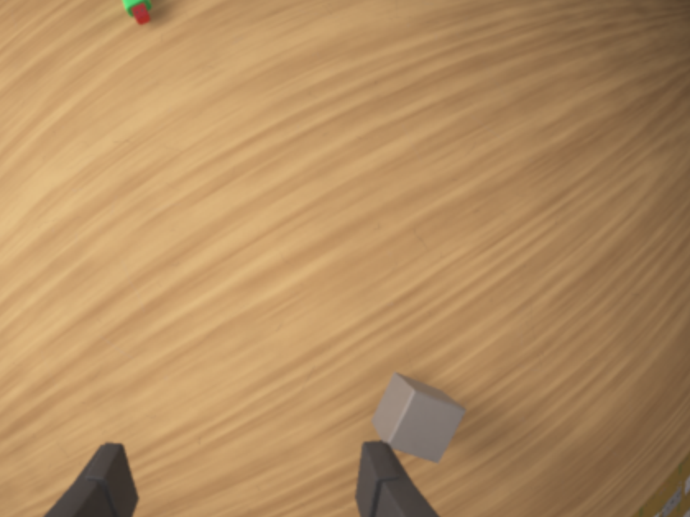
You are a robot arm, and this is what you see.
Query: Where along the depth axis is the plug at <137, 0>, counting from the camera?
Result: Roughly 0.166 m from the viewpoint.
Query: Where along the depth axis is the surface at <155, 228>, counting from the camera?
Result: Roughly 0.172 m from the viewpoint.
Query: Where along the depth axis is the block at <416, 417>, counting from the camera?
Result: Roughly 0.151 m from the viewpoint.
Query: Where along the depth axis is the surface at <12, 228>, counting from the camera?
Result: Roughly 0.159 m from the viewpoint.
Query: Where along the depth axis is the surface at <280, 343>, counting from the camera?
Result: Roughly 0.178 m from the viewpoint.
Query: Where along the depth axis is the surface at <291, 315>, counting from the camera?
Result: Roughly 0.179 m from the viewpoint.
